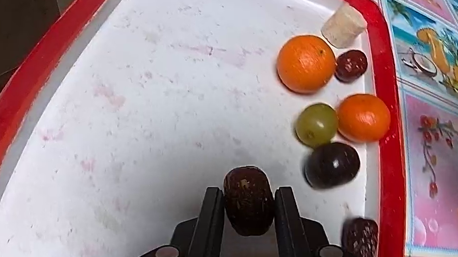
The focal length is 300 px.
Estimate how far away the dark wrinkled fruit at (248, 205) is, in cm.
12.6
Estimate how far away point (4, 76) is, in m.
0.452
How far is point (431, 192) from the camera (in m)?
0.187
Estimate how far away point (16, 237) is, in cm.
10.5
